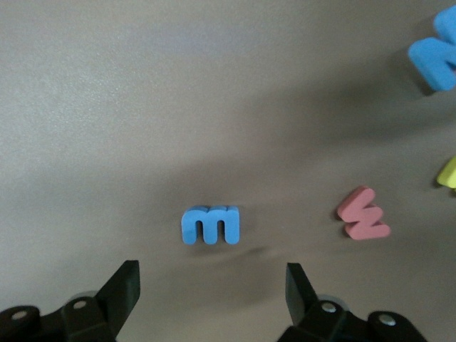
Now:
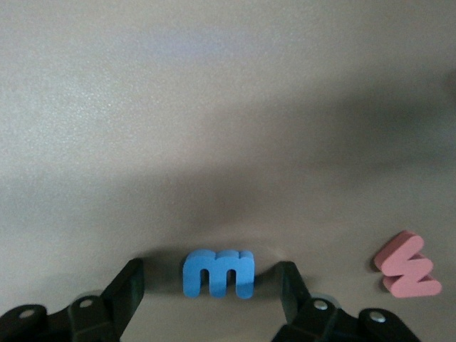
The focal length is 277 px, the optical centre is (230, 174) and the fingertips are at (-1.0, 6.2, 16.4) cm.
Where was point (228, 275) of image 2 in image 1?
[218, 225]
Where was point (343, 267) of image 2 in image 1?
[312, 217]
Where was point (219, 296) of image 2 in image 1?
[211, 242]
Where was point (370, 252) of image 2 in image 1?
[333, 204]
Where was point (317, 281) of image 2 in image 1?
[292, 229]
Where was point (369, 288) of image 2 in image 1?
[334, 235]
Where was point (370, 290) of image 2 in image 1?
[334, 236]
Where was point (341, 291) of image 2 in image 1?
[312, 237]
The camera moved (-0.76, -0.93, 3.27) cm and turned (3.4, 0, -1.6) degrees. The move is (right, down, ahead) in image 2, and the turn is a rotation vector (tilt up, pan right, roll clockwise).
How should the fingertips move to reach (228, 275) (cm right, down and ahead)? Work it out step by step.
Match in image 1: (218, 225)
Lens distortion: small
Without the rotation = (218, 225) rotated by (-3.4, 0, 1.6) degrees = (216, 242)
Shift in y = 242 − 275 = -33 px
Pixels from centre = 242 − 174 = 68 px
Depth = (focal length × move down − pixels from centre × move ahead) ÷ shift = (277 × (-0.93) − 68 × 3.27) ÷ (-33) = (-257.61 − 222.36) ÷ (-33) = -479.97 ÷ (-33) = 14.5 cm
Right of the camera = (x − centre x) × depth ÷ focal length = (228 − 230) × 14.5 ÷ 277 = -0.1 cm
Down from the camera = (y − centre y) × depth ÷ focal length = (275 − 174) × 14.5 ÷ 277 = 5.3 cm
From the fingertips = (right, down, depth) − fingertips = (-0.1, 5.3, 14.5) − (-1.0, 6.2, 16.4) = (0.9, -0.9, -1.9) cm
Would the fingertips close on that exact spot? maybe
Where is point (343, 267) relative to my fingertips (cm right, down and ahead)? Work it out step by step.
Match in image 1: (312, 217)
Lens distortion: small
Without the rotation = (312, 217) rotated by (-3.4, 0, 1.6) degrees = (311, 236)
Shift in x = 311 − 343 = -32 px
Pixels from centre = 311 − 230 = 81 px
Depth = (focal length × move right − pixels from centre × move ahead) ÷ shift = (277 × (-0.76) − 81 × 3.27) ÷ (-32) = (-210.52 − 264.87) ÷ (-32) = -475.39 ÷ (-32) = 14.9 cm
Right of the camera = (x − centre x) × depth ÷ focal length = (343 − 230) × 14.9 ÷ 277 = 6.1 cm
Down from the camera = (y − centre y) × depth ÷ focal length = (267 − 174) × 14.9 ÷ 277 = 5.0 cm
From the fingertips = (right, down, depth) − fingertips = (6.1, 5.0, 14.9) − (-1.0, 6.2, 16.4) = (7.1, -1.2, -1.5) cm
Would the fingertips close on that exact spot? no
